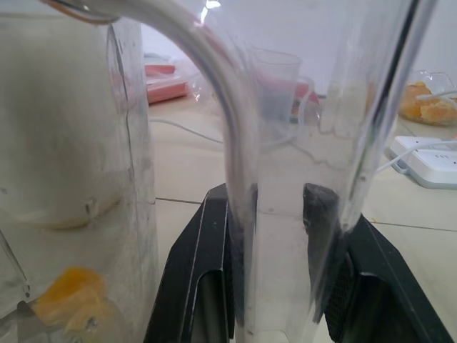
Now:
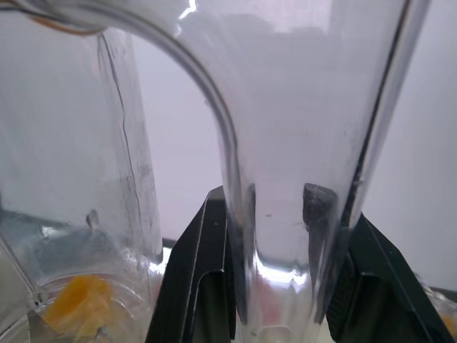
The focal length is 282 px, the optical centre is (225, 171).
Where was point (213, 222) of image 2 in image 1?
on the gripper
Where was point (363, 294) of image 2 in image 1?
on the gripper
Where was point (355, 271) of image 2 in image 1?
on the gripper
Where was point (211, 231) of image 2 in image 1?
on the gripper
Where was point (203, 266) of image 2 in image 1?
on the gripper
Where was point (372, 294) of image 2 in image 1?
on the gripper
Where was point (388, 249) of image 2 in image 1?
on the gripper
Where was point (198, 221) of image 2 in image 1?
on the gripper
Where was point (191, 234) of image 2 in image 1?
on the gripper
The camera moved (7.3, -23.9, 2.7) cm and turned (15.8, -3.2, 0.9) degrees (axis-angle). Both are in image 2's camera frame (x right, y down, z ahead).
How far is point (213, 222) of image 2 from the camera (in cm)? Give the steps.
Match in image 1: it moves with the camera, so can't triangulate
Depth ≈ 7.0 cm
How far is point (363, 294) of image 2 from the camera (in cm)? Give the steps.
Match in image 1: it moves with the camera, so can't triangulate
Depth ≈ 6.2 cm
